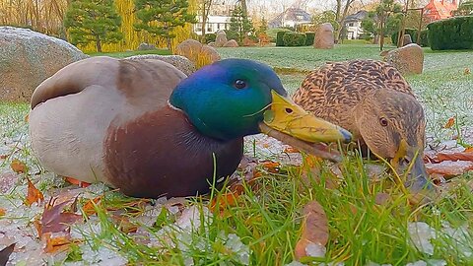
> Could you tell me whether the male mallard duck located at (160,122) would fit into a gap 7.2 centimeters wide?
No
